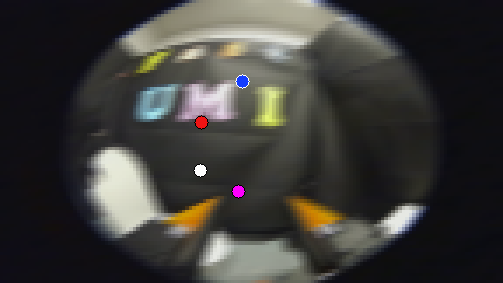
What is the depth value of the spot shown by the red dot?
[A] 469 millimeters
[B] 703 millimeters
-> [B]
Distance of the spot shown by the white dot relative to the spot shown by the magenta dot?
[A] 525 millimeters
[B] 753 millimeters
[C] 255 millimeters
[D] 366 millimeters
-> [C]
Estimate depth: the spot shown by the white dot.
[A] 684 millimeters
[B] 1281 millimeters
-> [A]
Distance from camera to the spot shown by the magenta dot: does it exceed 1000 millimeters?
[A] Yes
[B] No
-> [B]
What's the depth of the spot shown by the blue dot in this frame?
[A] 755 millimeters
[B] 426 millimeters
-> [A]
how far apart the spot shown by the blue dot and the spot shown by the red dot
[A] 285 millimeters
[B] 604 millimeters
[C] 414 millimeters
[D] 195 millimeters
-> [C]
